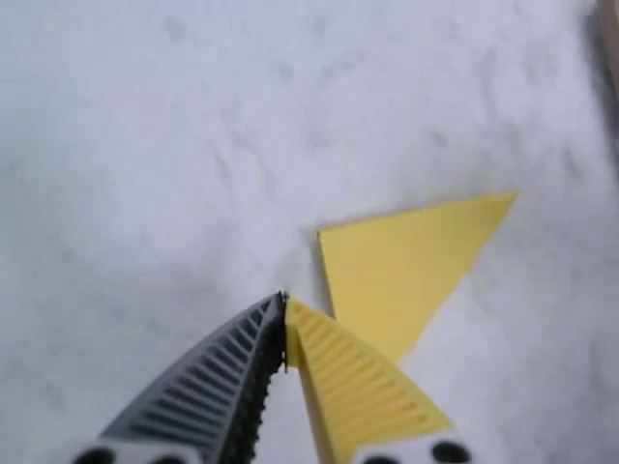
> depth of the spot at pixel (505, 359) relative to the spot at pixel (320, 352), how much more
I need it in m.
0.051 metres
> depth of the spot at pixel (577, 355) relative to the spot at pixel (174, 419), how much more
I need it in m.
0.075 metres
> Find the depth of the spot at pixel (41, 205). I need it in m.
0.166 metres
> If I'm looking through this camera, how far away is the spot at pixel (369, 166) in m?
0.155 metres
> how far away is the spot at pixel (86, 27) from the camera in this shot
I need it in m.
0.157 metres
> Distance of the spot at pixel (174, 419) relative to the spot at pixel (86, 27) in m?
0.143 metres
